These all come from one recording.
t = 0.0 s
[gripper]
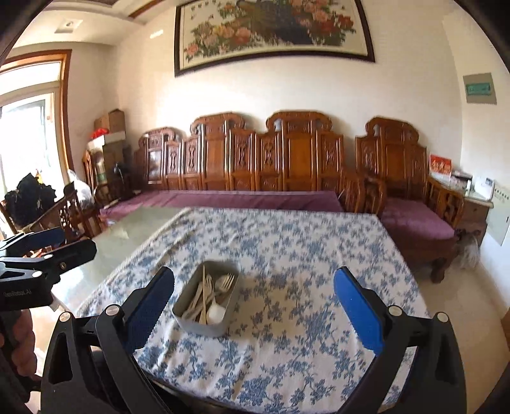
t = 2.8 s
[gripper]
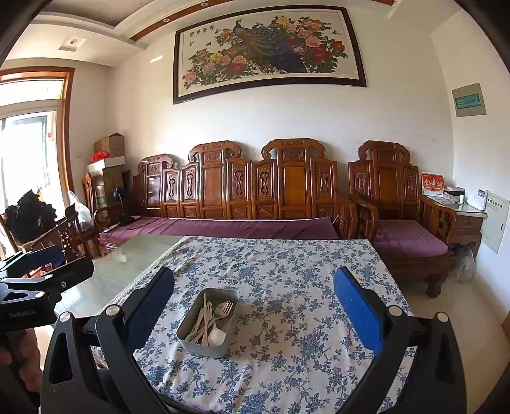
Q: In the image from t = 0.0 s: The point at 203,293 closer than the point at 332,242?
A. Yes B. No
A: A
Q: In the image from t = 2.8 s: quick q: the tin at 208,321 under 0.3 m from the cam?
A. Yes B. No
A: B
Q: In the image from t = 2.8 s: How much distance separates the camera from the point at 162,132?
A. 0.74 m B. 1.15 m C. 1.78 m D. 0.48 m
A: C
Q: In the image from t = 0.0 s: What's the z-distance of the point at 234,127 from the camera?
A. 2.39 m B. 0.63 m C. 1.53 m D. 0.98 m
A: C
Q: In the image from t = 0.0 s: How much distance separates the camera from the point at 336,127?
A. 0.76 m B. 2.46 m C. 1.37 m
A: C
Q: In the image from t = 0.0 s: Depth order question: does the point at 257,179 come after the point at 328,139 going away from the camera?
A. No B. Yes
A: B
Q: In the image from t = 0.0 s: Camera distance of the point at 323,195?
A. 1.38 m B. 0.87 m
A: A
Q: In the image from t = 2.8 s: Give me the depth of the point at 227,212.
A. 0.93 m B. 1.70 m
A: B
